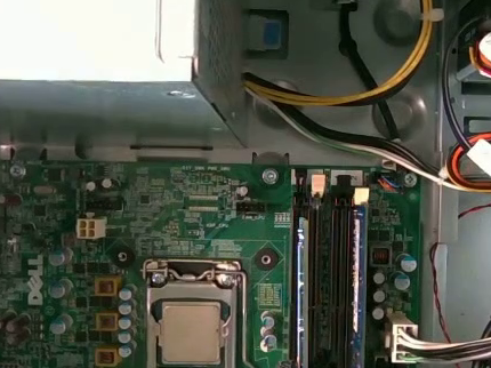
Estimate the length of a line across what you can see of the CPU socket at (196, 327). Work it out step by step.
Actual span ≈ 4.6 cm
Edges: (147, 327), (236, 327)
Span in the image = 236 - 147 = 89 px
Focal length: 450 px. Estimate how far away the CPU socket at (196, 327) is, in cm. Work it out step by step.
Distance from the camera = focal length · actual span / span in the image = 450 · 4.6 / 89 = 23.3 cm
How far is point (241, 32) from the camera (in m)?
0.199
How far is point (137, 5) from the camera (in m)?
0.093
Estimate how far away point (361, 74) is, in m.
0.242
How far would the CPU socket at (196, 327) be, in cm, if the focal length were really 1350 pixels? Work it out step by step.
Distance from the camera = focal length · actual span / span in the image = 1350 · 4.6 / 89 = 69.8 cm
